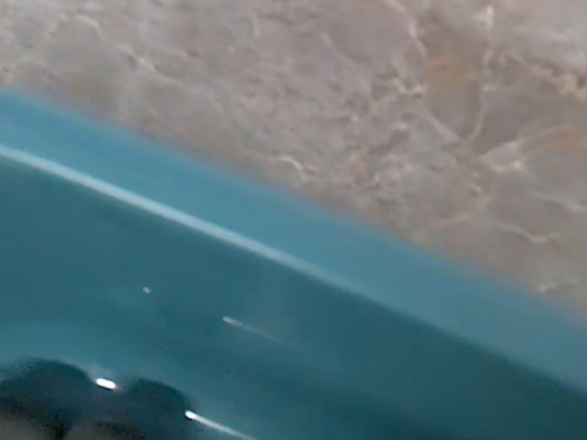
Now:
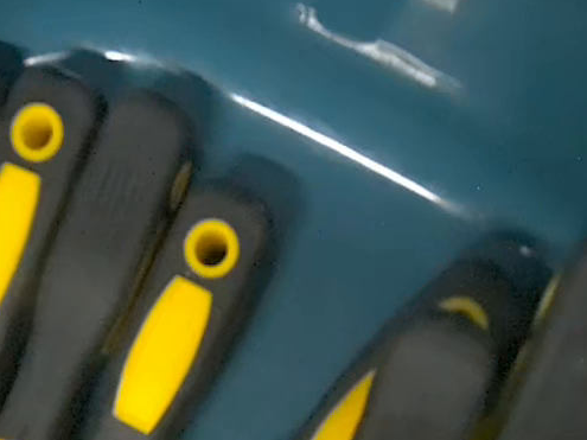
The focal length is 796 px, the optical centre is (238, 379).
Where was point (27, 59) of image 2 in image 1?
out of view
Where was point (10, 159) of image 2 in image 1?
out of view
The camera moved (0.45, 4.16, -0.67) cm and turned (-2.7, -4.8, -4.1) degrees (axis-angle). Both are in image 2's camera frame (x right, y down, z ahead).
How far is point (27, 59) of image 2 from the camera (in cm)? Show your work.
Same point in image 1: out of view, so can't triangulate
Depth ≈ 12.9 cm
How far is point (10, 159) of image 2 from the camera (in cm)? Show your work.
Same point in image 1: out of view, so can't triangulate
Depth ≈ 12.4 cm
